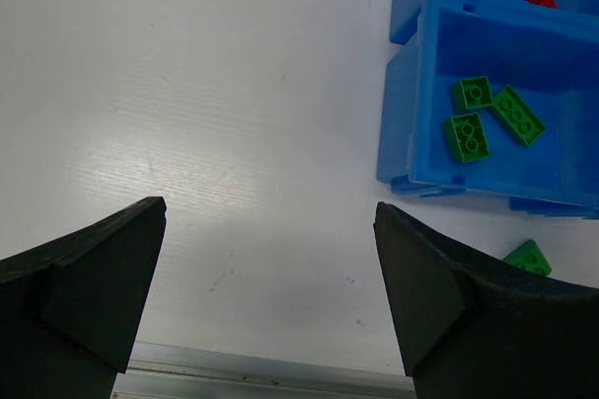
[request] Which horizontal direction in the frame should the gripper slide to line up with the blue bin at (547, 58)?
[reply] Right
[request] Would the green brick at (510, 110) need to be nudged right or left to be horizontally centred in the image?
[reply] Left
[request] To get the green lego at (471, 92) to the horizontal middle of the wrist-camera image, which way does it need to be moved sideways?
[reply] Left
